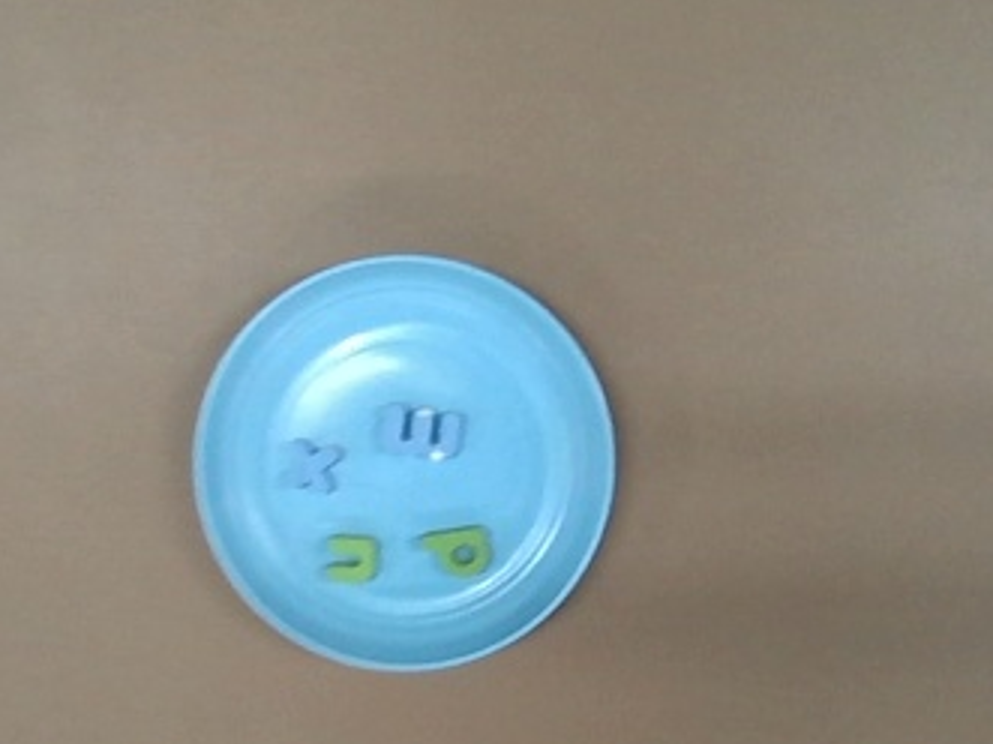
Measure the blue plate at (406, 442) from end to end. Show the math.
Actual span ≈ 19.9 cm
Opposite edges: (196, 462), (613, 462)
Apparent span = 613 − 196 = 417 px
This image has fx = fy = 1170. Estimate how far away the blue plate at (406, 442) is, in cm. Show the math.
Depth = focal length × actual span ÷ apparent span = 1170 × 19.9 ÷ 417 = 55.8 cm
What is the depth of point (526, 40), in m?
0.545
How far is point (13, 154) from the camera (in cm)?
55.6
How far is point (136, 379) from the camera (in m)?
0.574
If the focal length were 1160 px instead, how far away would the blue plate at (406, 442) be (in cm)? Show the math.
Depth = focal length × actual span ÷ apparent span = 1160 × 19.9 ÷ 417 = 55.4 cm
